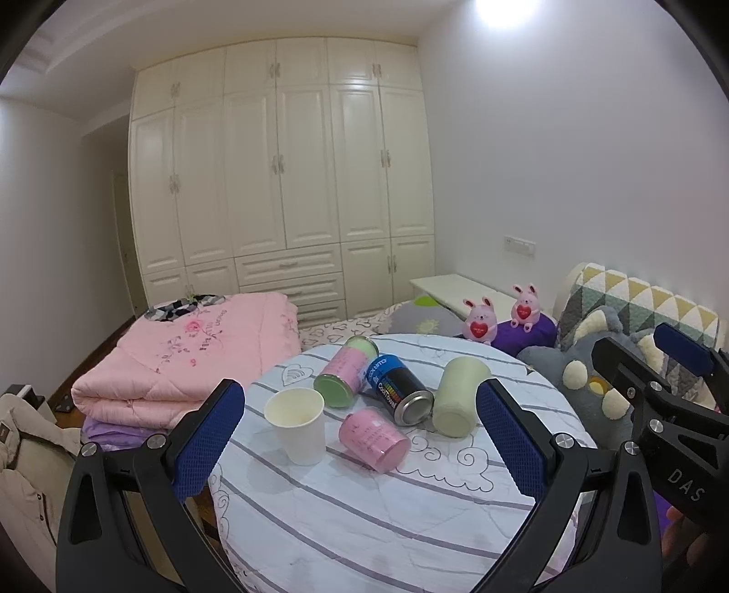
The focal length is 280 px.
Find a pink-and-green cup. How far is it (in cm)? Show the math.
Position in the image: (346, 371)
Edge pixels: (331, 358), (362, 384)
Size in the image = sqrt((362 - 331)^2 + (384 - 358)^2) = 40 px
True size: about 6.3 cm
Distance = focal length * true size / size in the image = 280 * 6.3 / 40 = 44.1 cm
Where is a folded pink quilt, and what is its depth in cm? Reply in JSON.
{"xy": [192, 356], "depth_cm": 88.2}
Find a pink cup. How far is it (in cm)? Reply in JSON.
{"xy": [373, 439], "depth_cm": 28.8}
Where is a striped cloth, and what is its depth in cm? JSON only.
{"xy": [365, 516], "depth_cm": 23.2}
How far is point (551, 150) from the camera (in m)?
0.943
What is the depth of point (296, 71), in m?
1.538
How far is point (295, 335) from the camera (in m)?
1.296
